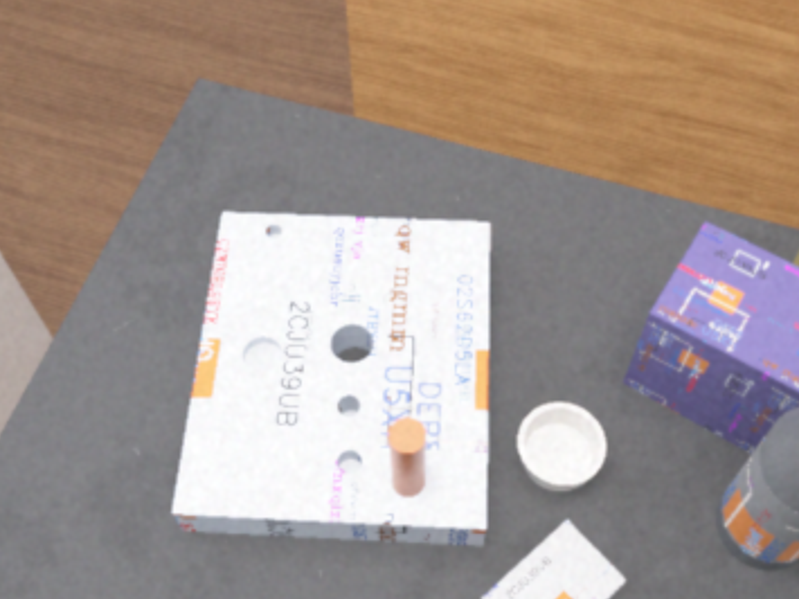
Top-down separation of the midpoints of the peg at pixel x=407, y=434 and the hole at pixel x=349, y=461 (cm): 3
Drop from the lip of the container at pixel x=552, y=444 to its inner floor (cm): 2
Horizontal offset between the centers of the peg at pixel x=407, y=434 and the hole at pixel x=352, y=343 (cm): 9
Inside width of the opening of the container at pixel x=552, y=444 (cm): 4
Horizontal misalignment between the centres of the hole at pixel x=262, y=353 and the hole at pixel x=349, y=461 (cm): 9
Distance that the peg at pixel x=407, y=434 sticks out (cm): 7
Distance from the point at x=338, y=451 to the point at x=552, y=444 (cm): 13
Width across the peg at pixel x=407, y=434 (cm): 2
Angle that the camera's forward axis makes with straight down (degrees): 29
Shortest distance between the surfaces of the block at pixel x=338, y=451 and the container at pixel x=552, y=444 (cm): 2
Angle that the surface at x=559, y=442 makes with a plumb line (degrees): 90
